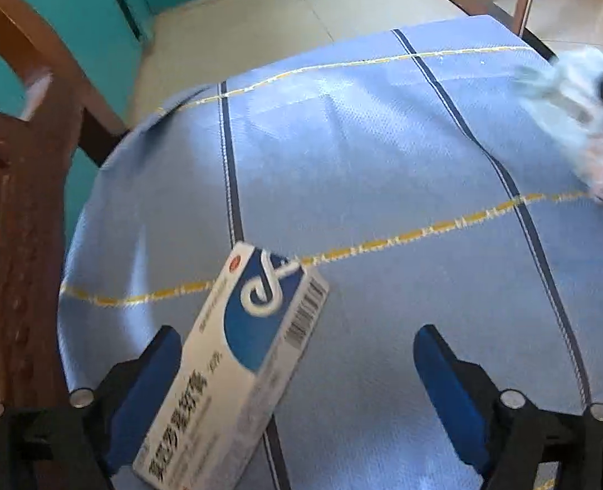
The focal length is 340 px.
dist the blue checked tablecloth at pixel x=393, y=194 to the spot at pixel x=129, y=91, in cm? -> About 107.5 centimeters.
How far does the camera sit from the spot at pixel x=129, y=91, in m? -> That's 0.931 meters.
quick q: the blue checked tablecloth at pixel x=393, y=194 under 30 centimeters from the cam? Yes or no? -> Yes
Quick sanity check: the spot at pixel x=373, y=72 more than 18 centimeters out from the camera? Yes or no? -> Yes
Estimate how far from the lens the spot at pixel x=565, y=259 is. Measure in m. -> Close to 0.147 meters.
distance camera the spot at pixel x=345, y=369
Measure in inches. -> I'd estimate 5.9 inches.
